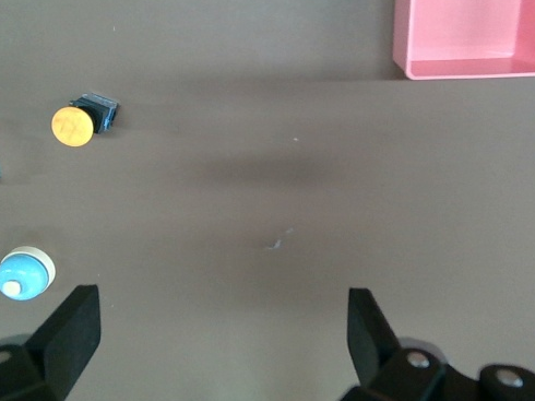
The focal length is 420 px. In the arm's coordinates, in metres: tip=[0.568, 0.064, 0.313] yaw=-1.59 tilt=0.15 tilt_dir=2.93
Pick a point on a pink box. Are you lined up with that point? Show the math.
Pink box: pixel (479, 12)
Where the gripper would land: (251, 123)
Error right in the image ≈ 0.240 m
Error up in the image ≈ 0.117 m
Image right, in the arm's axes = (cos(yaw), sin(yaw)) = (cos(-1.59), sin(-1.59)) = (-0.019, -1.000)
Image up, in the arm's axes = (-sin(yaw), cos(yaw)) = (1.000, -0.019)
Move = error right · image right + error up · image up = 0.240 · (-0.019, -1.000) + 0.117 · (1.000, -0.019) = (0.112, -0.242) m
New position = tip + move = (0.568, 0.064) + (0.112, -0.242) = (0.680, -0.178) m
Length of the move = √(0.112² + (-0.242)²) = 0.267 m
Lined up (within 0.02 m)? 0.267 ≥ 0.02, so no
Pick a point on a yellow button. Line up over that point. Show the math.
Yellow button: pixel (72, 124)
Where the gripper would land: (251, 123)
Error right in the image ≈ -0.166 m
Error up in the image ≈ 0.018 m
Image right, in the arm's axes = (cos(yaw), sin(yaw)) = (cos(-1.59), sin(-1.59)) = (-0.019, -1.000)
Image up, in the arm's axes = (-sin(yaw), cos(yaw)) = (1.000, -0.019)
Move = error right · image right + error up · image up = -0.166 · (-0.019, -1.000) + 0.018 · (1.000, -0.019) = (0.021, 0.166) m
New position = tip + move = (0.568, 0.064) + (0.021, 0.166) = (0.589, 0.230) m
Length of the move = √(0.021² + 0.166²) = 0.167 m
Lined up before moving (within 0.02 m)? 0.167 ≥ 0.02, so no
